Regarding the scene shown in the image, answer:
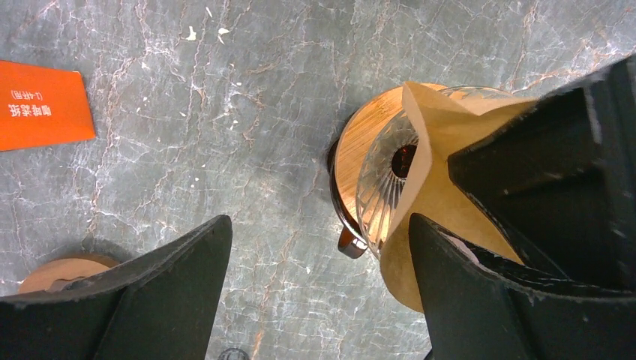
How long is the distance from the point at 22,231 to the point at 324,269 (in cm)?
26.9

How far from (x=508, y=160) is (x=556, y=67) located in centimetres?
23.8

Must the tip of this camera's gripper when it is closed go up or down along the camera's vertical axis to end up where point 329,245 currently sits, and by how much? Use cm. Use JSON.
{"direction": "down", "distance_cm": 4.2}

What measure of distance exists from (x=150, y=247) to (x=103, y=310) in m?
0.261

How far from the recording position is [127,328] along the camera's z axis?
69 mm

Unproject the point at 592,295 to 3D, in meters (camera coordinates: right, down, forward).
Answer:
(0.051, 0.022, 0.061)

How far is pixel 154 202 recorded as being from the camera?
0.934 ft

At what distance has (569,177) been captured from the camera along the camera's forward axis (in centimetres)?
9.6

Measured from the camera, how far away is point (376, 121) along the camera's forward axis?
7.37 inches

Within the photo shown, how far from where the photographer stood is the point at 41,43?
9.89 inches

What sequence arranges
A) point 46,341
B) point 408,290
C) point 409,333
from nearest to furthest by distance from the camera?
point 46,341, point 408,290, point 409,333

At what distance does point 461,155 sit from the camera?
14.2 centimetres

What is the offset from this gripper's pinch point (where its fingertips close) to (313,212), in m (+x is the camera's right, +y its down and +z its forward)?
(-0.007, 0.010, 0.149)

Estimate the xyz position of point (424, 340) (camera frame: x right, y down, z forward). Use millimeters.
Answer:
(106, 167, 338)

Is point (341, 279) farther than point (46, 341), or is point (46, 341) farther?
point (341, 279)

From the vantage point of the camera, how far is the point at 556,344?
0.057 meters

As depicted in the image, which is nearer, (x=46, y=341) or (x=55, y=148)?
(x=46, y=341)

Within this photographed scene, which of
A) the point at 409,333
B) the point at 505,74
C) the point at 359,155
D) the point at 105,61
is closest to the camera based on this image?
the point at 359,155

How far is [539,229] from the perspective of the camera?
10.7 centimetres

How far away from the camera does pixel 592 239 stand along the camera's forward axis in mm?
90

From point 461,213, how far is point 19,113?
0.252m

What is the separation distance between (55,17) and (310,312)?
1.079 feet

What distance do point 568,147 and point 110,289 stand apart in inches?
4.87

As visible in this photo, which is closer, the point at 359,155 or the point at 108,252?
the point at 359,155

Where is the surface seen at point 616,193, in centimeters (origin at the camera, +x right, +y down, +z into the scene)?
(6.9, 0.3, 7.6)

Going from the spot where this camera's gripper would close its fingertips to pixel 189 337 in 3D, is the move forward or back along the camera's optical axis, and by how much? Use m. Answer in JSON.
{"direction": "back", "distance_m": 0.048}

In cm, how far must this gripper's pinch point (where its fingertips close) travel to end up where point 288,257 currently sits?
16.8
